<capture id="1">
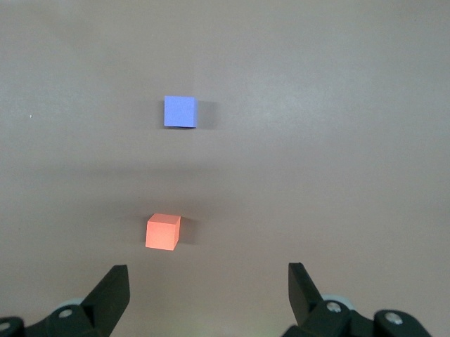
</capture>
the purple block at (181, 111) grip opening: 6.8 cm
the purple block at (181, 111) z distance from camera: 54.6 cm
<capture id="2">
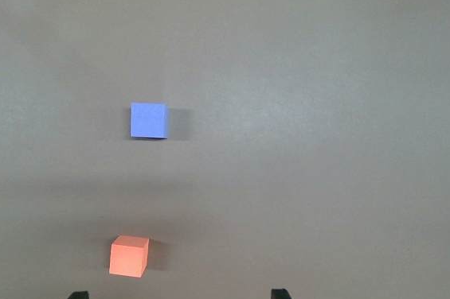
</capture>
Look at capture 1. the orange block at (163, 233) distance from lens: 58.4 cm
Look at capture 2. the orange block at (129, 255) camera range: 58.3 cm
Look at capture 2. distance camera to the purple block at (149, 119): 54.7 cm
